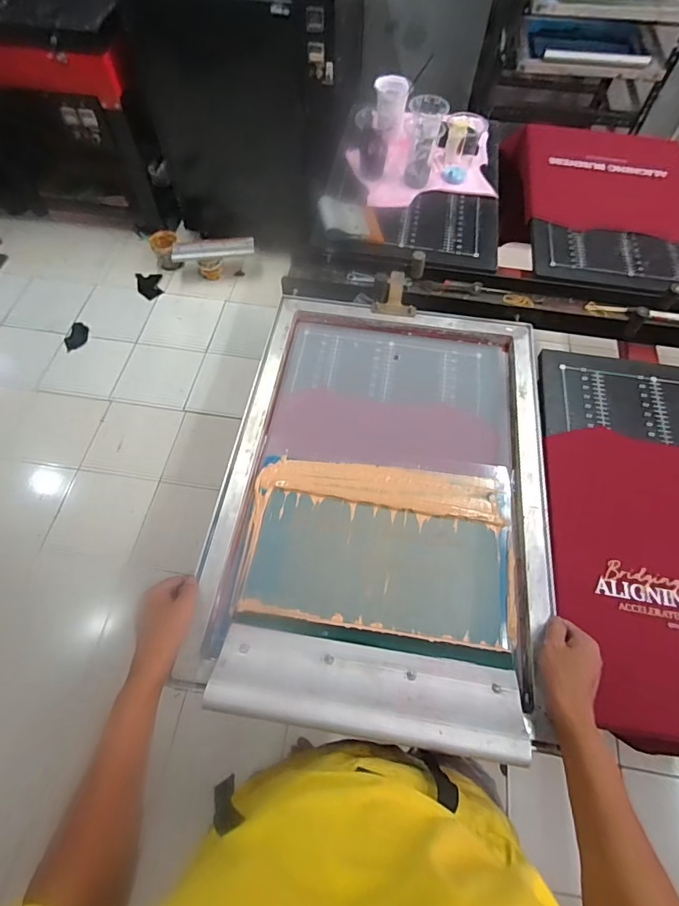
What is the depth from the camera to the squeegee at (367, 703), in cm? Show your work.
Edges: (214, 665), (526, 722)
Actual span across the line of sight ~ 37.3 cm
Span in the image = sqrt((526 - 214)**2 + (722 - 665)**2) = 317 px
Focal length ~ 450 px
Distance = focal length * actual span / span in the image = 450 * 37.3 / 317 = 52.9 cm
